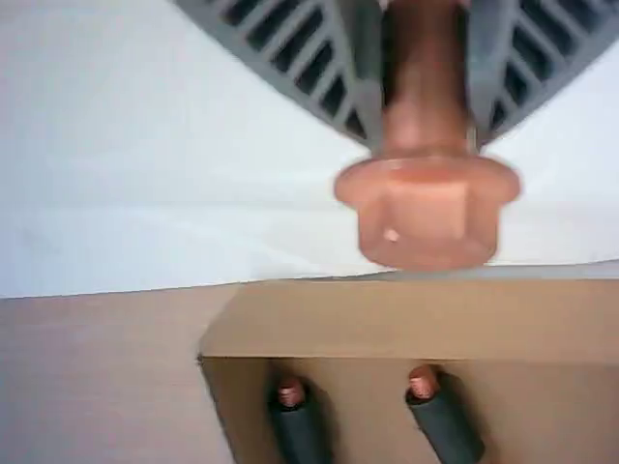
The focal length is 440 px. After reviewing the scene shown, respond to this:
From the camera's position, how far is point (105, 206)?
259 mm

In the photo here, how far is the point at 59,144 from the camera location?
0.257 meters

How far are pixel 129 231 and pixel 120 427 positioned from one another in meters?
0.105

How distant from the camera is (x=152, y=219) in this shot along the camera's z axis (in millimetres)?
260

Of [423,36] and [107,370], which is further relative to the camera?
[107,370]

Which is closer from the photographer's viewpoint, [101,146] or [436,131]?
[436,131]

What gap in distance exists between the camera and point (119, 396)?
8.67 inches

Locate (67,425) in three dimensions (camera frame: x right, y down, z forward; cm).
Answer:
(-11.0, 9.4, 20.9)

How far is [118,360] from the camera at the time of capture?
8.96 inches

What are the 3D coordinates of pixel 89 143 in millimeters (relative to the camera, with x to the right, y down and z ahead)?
(-121, -48, 256)

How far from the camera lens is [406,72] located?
0.260 feet

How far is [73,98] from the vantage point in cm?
25.0

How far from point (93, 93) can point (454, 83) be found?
0.227m

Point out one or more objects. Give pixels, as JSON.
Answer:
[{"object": "box wall", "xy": [406, 320]}]

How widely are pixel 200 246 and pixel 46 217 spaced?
0.291 feet

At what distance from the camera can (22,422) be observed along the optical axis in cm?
20.4

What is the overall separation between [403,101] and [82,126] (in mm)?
228
